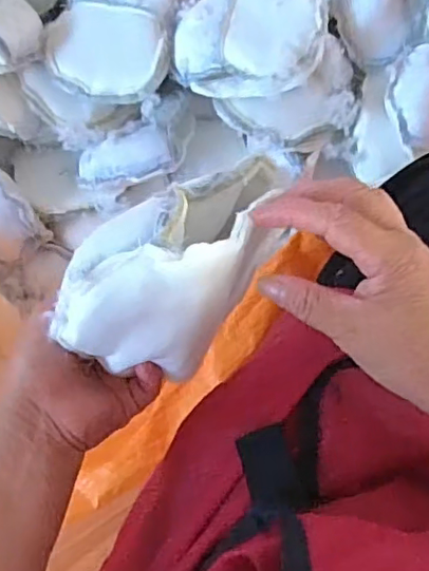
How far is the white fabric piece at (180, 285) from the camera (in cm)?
35.2
